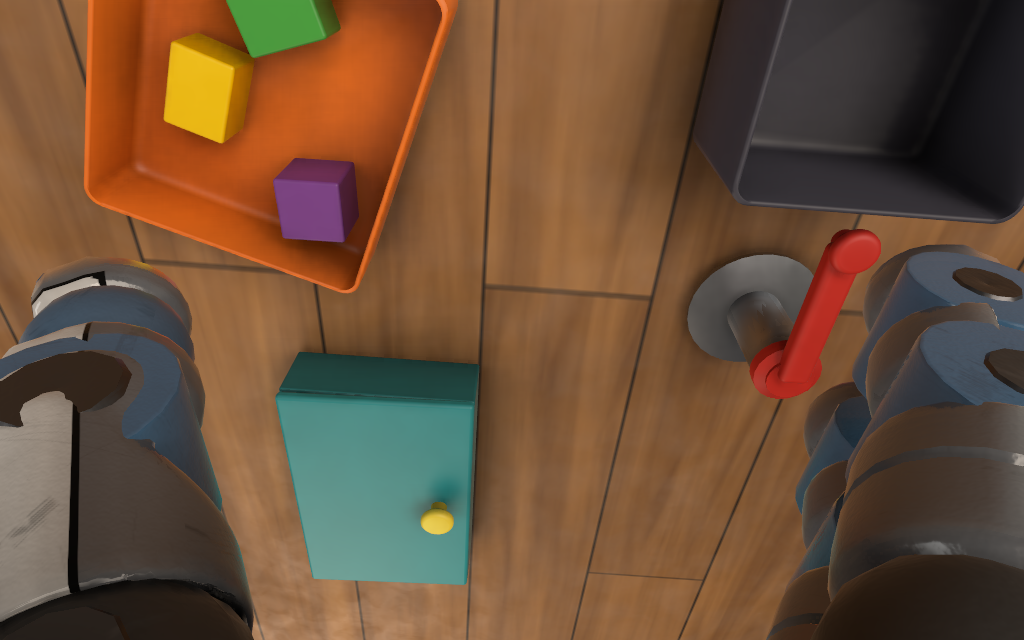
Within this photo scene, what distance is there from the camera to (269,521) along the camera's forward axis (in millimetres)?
581

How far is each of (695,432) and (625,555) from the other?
0.17m

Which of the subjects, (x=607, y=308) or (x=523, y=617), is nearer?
(x=607, y=308)

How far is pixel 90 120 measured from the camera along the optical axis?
31.6 centimetres

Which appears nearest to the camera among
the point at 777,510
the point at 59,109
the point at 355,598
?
the point at 59,109

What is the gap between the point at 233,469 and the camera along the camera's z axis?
0.54 metres

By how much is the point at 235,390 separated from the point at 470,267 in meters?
0.23

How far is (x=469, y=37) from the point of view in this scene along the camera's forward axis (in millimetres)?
333

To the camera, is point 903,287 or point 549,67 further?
point 549,67

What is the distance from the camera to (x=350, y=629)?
27.09 inches

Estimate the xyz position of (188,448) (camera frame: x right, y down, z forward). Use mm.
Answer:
(-43, 17, 79)

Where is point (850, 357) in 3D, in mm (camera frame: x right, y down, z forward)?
(254, 28, 449)

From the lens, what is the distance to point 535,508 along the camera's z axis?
558mm

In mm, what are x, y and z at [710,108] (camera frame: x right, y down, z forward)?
(108, -115, 325)

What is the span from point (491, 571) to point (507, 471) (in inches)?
5.99

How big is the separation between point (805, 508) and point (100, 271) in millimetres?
126

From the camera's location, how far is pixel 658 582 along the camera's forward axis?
24.33 inches

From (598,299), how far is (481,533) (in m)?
0.29

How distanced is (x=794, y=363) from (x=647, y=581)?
1.208 feet

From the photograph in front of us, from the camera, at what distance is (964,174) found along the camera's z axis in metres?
0.32

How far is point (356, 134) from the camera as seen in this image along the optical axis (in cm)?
36.2

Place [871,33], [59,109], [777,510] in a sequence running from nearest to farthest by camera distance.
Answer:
[871,33]
[59,109]
[777,510]

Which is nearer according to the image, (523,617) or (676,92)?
(676,92)
